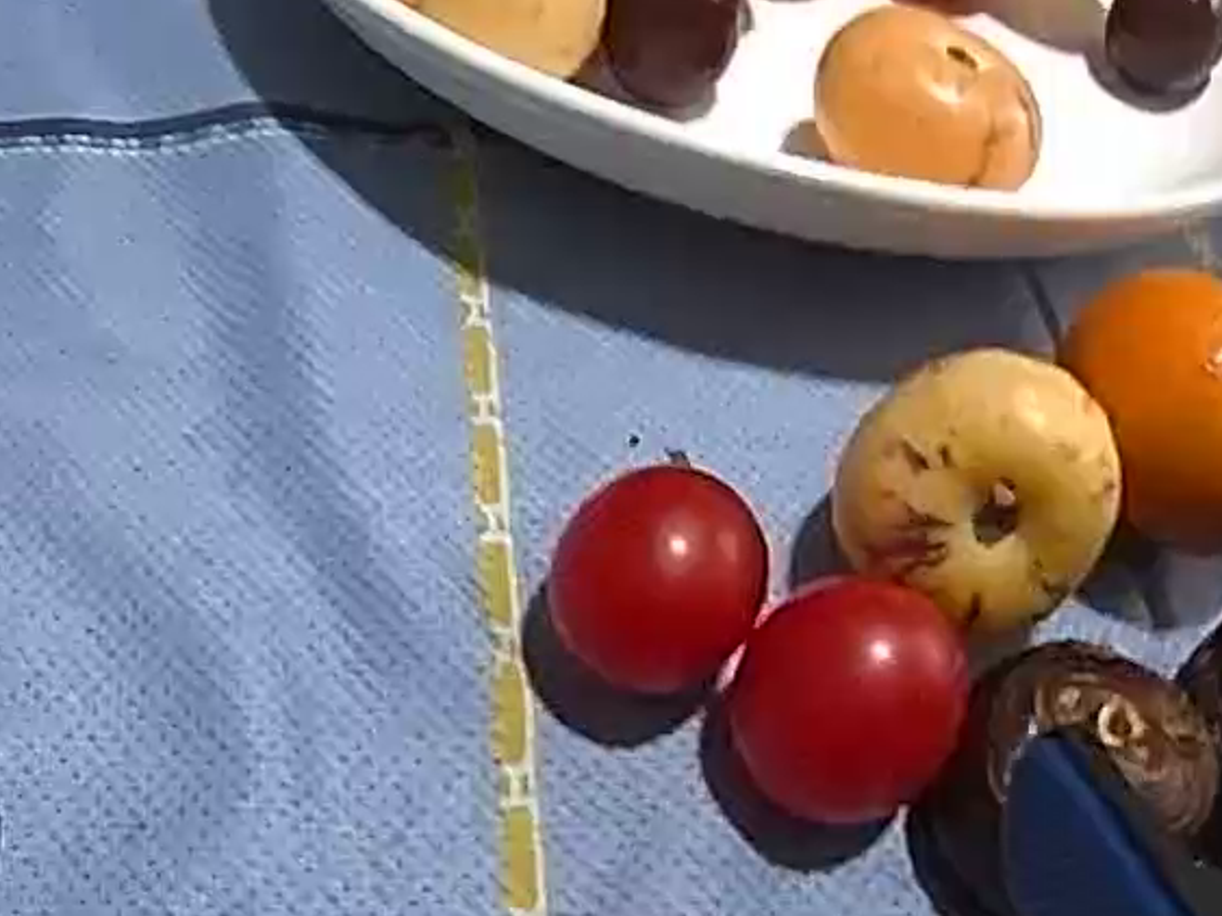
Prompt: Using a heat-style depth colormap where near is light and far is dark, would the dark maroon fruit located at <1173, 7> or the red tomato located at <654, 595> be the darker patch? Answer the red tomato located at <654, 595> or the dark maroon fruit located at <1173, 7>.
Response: The dark maroon fruit.

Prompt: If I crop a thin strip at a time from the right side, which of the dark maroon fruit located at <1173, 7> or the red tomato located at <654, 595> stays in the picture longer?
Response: The red tomato.

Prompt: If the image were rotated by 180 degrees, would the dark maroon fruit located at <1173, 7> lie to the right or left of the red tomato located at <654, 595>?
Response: Left.

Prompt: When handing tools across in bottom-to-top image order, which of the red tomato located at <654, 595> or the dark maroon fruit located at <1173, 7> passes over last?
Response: The dark maroon fruit.

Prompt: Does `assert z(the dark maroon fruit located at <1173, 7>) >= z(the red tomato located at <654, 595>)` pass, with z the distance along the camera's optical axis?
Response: Yes.

